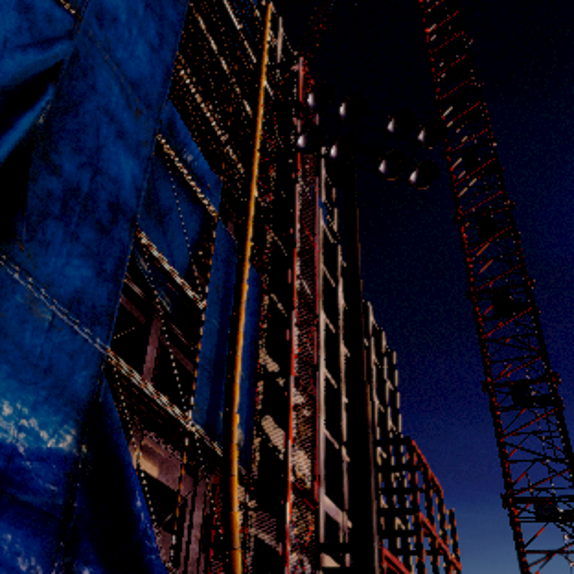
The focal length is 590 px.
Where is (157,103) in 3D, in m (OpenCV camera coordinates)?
(-4.16, -5.76, 18.45)

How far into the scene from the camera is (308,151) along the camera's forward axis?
1163 cm

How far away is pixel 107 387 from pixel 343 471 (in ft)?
80.9

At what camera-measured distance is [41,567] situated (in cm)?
992

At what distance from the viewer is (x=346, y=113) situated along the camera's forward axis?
12.0m

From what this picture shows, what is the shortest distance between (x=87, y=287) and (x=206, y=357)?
19.0ft

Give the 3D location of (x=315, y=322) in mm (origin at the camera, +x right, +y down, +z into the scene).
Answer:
(1031, 1578, 25725)

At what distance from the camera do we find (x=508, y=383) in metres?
27.4

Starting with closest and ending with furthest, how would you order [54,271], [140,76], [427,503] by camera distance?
[54,271] → [140,76] → [427,503]

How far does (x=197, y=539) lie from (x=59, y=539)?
8.71 m

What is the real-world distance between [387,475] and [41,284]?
39534mm

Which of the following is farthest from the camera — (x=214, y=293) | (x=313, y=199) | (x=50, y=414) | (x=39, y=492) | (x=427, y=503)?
(x=427, y=503)

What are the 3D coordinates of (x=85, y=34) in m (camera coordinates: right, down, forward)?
(-5.41, -6.75, 15.33)

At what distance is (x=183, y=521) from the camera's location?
59.9 ft

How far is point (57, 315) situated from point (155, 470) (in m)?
7.43

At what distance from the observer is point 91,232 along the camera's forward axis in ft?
44.7

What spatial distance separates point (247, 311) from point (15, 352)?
11889 mm

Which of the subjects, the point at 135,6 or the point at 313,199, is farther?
the point at 313,199

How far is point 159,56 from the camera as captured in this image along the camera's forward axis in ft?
63.4

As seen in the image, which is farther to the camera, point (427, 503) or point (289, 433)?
point (427, 503)

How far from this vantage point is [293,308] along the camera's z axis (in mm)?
23253

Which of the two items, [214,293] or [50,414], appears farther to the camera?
[214,293]

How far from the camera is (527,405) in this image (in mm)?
28953
